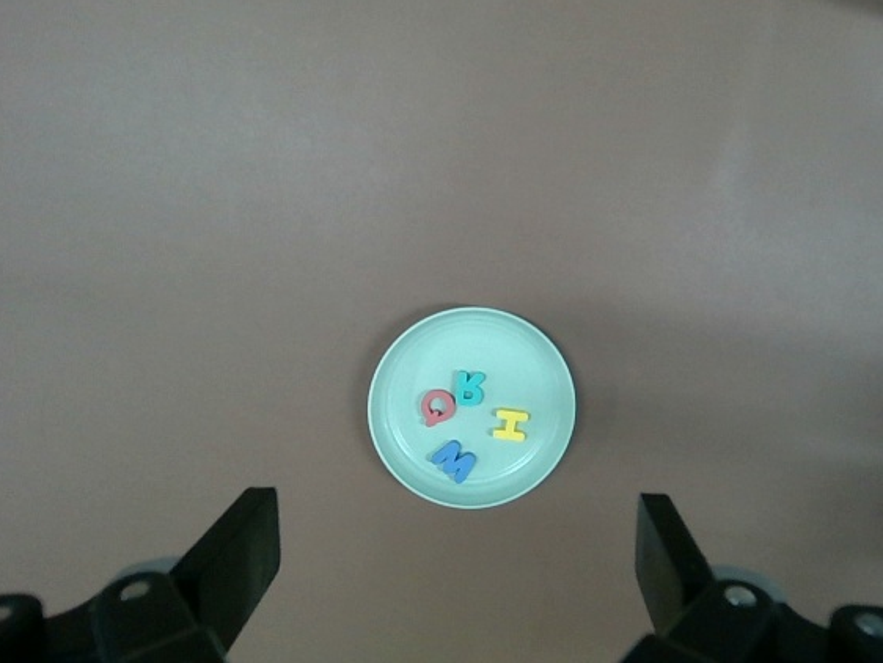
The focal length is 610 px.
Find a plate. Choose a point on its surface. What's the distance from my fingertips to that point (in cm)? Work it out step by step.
Where the fingertips would meet: pixel (460, 522), depth ≈ 16.4 cm
Plate: pixel (470, 399), depth ≈ 60.3 cm
Ahead = object depth - fingertip depth = 60.3 - 16.4 = 43.9 cm
Right of the fingertips ≈ -1.7 cm
Down from the fingertips ≈ 4.4 cm
Total distance = sqrt(ahead^2 + right^2 + down^2) = sqrt(43.9^2 + (-1.7)^2 + 4.4^2) = 44.2 cm
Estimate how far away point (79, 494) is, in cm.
58.9
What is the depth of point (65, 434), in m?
0.582
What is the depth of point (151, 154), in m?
0.563
